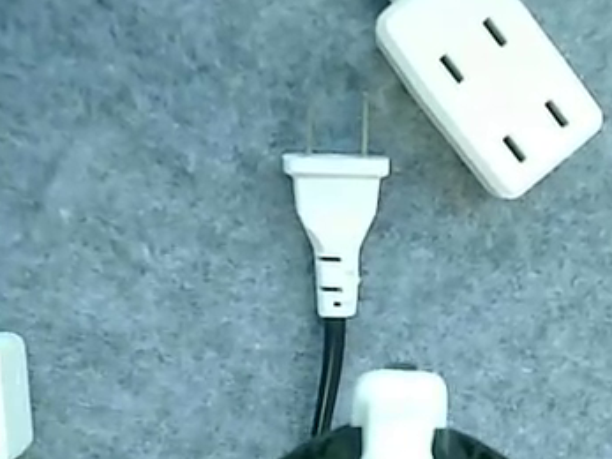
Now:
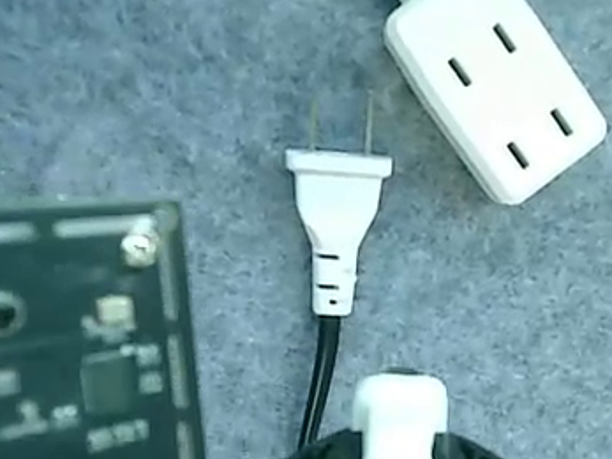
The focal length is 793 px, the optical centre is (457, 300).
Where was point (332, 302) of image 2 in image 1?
[336, 304]
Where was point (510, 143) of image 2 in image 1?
[506, 137]
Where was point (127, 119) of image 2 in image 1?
[125, 132]
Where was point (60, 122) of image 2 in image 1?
[59, 138]
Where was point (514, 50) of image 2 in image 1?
[505, 43]
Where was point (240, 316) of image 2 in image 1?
[246, 323]
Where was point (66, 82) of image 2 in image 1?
[63, 98]
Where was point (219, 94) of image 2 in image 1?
[215, 103]
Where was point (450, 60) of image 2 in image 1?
[442, 57]
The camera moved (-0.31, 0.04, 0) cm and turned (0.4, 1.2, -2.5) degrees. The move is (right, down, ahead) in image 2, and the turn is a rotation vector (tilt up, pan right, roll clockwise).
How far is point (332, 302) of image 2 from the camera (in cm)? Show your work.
Same point in image 1: (336, 304)
Lens distortion: small
Corrected for the turn = (336, 304) rotated by (-0.4, -1.2, 2.5) degrees = (319, 304)
Parallax in x = 319 - 332 = -13 px
Pixels from centre = 319 - 457 = -138 px
Depth = (focal length · move right - pixels from centre · move ahead) / parallax = (793 · (-0.31) - (-138) · 0) / (-13) = (-245.83 - 0) / (-13) = -245.83 / (-13) = 18.9 cm
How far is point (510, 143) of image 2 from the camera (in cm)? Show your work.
Same point in image 1: (506, 137)
Lens distortion: small
Corrected for the turn = (506, 137) rotated by (-0.4, -1.2, 2.5) degrees = (496, 145)
Parallax in x = 496 - 510 = -14 px
Pixels from centre = 496 - 457 = 39 px
Depth = (focal length · move right - pixels from centre · move ahead) / parallax = (793 · (-0.31) - 39 · 0) / (-14) = (-245.83 - 0) / (-14) = -245.83 / (-14) = 17.6 cm
